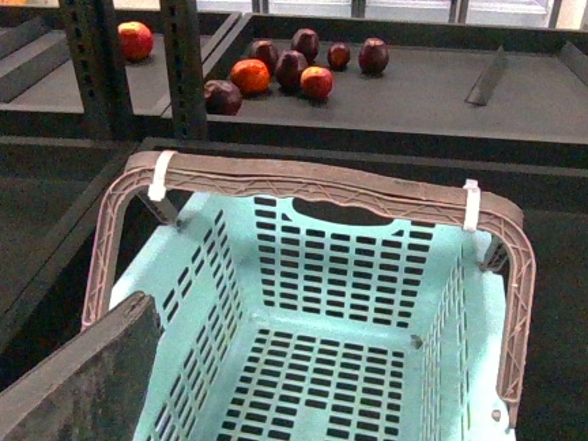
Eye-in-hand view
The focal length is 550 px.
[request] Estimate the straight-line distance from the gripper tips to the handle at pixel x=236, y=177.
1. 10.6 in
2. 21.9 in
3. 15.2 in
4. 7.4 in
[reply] 1. 10.6 in
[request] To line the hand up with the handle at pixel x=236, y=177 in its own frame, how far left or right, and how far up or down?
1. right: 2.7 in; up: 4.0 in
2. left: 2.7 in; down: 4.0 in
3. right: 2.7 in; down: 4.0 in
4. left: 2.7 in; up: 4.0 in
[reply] 2. left: 2.7 in; down: 4.0 in
